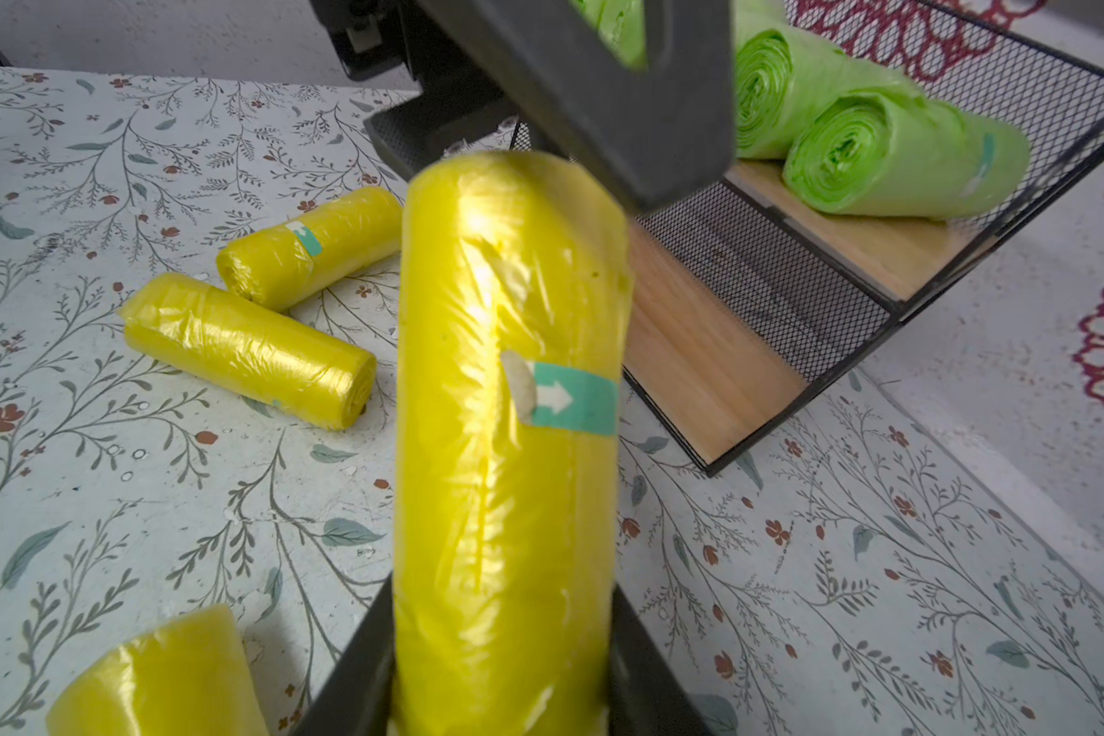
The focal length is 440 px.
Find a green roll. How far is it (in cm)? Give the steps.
Pixel: (894, 153)
Opposite edges: (903, 215), (910, 96)
Size in the image = √((910 - 903)² + (215 - 96)²) = 119 px
Actual size ≈ 5.5 cm
Distance = focal length × actual size / size in the image = 440 × 5.5 / 119 = 20.3 cm
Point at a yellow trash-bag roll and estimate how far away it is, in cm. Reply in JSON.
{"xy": [192, 324], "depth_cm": 24.3}
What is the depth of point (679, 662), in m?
0.237
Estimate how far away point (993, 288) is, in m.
0.395
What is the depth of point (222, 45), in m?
0.549
